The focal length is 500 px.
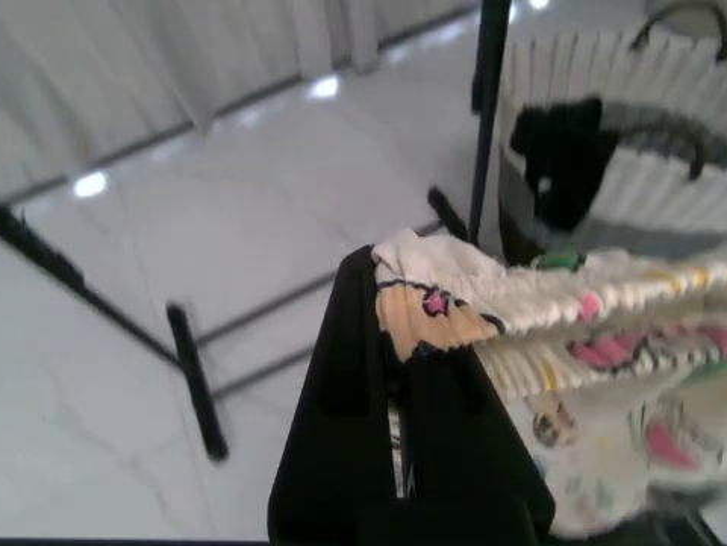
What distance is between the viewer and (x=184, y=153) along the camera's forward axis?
1471 mm

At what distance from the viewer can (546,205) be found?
77.5 centimetres

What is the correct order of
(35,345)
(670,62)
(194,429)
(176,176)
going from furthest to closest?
(176,176)
(35,345)
(194,429)
(670,62)

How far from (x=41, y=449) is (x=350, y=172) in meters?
1.020

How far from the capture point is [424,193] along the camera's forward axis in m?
1.322

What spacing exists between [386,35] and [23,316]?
135.3 cm

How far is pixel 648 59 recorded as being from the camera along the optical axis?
89.8 centimetres

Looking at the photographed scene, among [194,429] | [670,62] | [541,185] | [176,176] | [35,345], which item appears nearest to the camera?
[541,185]

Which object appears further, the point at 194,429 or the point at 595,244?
the point at 194,429

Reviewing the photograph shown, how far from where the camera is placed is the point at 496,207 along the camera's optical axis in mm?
1248

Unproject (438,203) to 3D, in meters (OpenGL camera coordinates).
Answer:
(0.190, 0.175, -1.258)

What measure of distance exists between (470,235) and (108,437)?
924 millimetres

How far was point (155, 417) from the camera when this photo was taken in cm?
107.5

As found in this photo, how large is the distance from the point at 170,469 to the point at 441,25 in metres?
1.540

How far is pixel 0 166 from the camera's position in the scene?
133.2 cm

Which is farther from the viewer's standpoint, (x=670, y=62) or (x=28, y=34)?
(x=28, y=34)

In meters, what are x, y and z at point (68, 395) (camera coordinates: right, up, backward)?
(-0.696, -0.289, -1.119)

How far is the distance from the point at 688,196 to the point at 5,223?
37.82 inches

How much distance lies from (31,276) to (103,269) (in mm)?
212

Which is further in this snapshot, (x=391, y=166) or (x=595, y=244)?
(x=391, y=166)

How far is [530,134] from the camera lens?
739mm

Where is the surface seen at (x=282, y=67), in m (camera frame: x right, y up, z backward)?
(-0.252, 0.640, -1.518)

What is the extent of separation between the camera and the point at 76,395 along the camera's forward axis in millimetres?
1117
